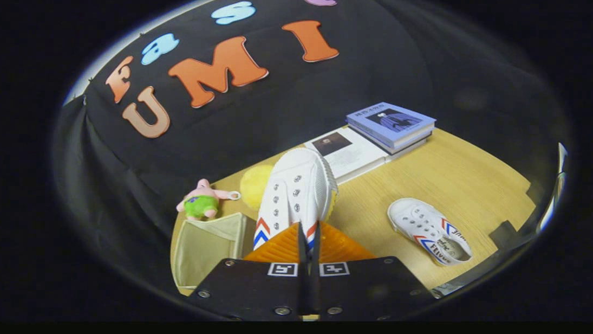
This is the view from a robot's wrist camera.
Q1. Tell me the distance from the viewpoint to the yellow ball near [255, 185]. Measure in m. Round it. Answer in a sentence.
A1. The range from the camera to the yellow ball near [255, 185] is 0.41 meters.

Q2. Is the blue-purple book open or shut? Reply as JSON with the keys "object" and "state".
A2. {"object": "blue-purple book", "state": "shut"}

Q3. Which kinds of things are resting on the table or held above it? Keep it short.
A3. Shoes, books, a pink and green plush toy, a pale bin, a yellow object

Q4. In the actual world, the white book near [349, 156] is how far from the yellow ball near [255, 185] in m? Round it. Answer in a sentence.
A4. Taking depth into account, the white book near [349, 156] and the yellow ball near [255, 185] are 0.26 meters apart.

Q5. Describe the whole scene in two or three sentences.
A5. A gripper with orange fingers is at a white sneaker above a light wooden table, where a second sneaker lies to the right. Books, a plush toy, a pale open container and a yellow object are also there. Behind the table hangs a black cloth with colourful letters on it.

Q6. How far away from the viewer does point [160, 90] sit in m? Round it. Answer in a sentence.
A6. From where the picture was taken, point [160, 90] is about 0.46 meters away.

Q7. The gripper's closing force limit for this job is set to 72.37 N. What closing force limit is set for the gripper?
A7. 72.37 N

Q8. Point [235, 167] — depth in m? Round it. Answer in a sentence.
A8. In camera coordinates, point [235, 167] has a depth of 0.74 meters.

